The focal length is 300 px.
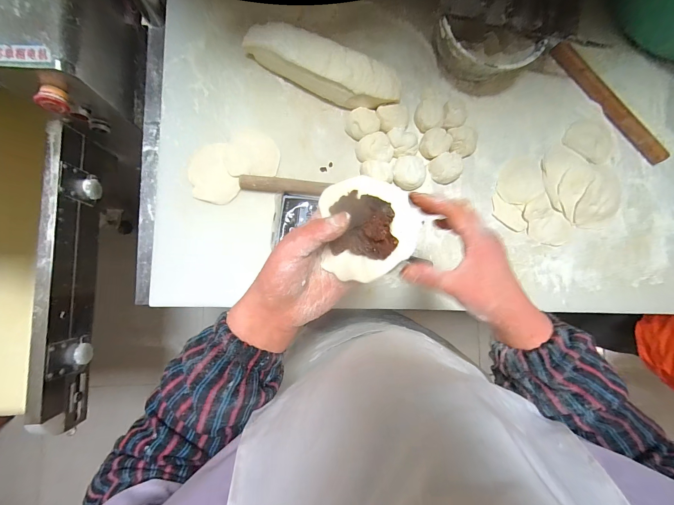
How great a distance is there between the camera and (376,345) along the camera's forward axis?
0.885 feet

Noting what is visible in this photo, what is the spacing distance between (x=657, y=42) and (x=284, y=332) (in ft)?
2.73

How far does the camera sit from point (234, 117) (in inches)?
20.66

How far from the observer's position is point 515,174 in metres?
0.56

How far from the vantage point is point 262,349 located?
0.869 feet

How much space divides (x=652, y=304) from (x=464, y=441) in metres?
0.66

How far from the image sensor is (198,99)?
0.52 m

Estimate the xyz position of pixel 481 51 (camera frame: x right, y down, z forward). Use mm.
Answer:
(256, -356, 539)

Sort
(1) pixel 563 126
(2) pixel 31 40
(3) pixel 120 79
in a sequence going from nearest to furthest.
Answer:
(2) pixel 31 40 → (3) pixel 120 79 → (1) pixel 563 126

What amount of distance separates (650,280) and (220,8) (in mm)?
923

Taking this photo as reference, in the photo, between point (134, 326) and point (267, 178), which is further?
point (134, 326)

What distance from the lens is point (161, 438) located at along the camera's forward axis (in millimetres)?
252

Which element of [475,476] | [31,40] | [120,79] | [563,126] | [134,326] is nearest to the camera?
[475,476]

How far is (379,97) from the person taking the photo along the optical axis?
505 millimetres

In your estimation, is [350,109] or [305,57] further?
[350,109]

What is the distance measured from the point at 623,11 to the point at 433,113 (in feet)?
1.46

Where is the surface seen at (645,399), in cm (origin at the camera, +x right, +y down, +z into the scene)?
(130.8, 62.2, 130.2)

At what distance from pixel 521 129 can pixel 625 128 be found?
0.628ft

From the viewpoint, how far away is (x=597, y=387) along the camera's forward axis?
0.26 m

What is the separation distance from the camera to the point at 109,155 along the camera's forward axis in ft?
2.22

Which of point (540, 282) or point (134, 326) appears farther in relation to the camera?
point (134, 326)

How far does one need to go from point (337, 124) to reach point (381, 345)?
1.373 ft

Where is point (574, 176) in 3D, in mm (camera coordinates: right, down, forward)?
(418, -135, 540)
